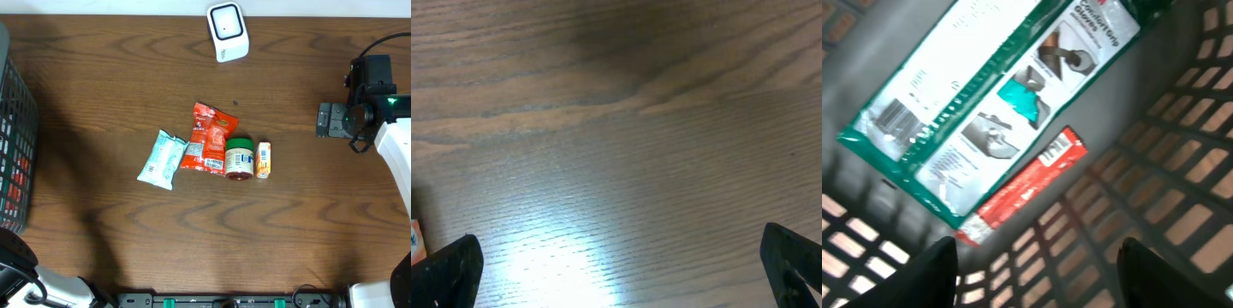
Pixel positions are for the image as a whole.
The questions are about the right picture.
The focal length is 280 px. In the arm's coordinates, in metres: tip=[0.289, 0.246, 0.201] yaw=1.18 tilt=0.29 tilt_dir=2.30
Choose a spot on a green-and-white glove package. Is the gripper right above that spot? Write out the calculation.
Green-and-white glove package: at (991, 86)
Going straight down, the gripper lands at: (1011, 155)
Gap right in the picture ~ -0.016 m
Gap up in the picture ~ 0.063 m
Picture right, in the arm's axes = (cos(yaw), sin(yaw)) = (cos(1.18), sin(1.18)) = (0.381, 0.925)
Picture up, in the arm's axes = (-sin(yaw), cos(yaw)) = (-0.925, 0.381)
Move = gap right * picture right + gap up * picture up = -0.016 * (0.381, 0.925) + 0.063 * (-0.925, 0.381) = (-0.064, 0.009) m
New position = tip + move = (0.289, 0.246) + (-0.064, 0.009) = (0.225, 0.255) m
Length of the move = sqrt((-0.064)**2 + 0.009**2) = 0.065 m
Lined up (within 0.02 m)? 0.065 >= 0.02, so no
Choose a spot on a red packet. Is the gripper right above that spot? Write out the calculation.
Red packet: at (1029, 188)
Going straight down, the gripper lands at: (1011, 155)
Gap right in the picture ~ 0.018 m
Gap up in the picture ~ -0.034 m
Picture right, in the arm's axes = (cos(yaw), sin(yaw)) = (cos(1.18), sin(1.18)) = (0.381, 0.925)
Picture up, in the arm's axes = (-sin(yaw), cos(yaw)) = (-0.925, 0.381)
Move = gap right * picture right + gap up * picture up = 0.018 * (0.381, 0.925) + (-0.034) * (-0.925, 0.381) = (0.038, 0.004) m
New position = tip + move = (0.289, 0.246) + (0.038, 0.004) = (0.327, 0.250) m
Length of the move = sqrt(0.038**2 + 0.004**2) = 0.038 m
Lined up (within 0.02 m)? 0.038 >= 0.02, so no
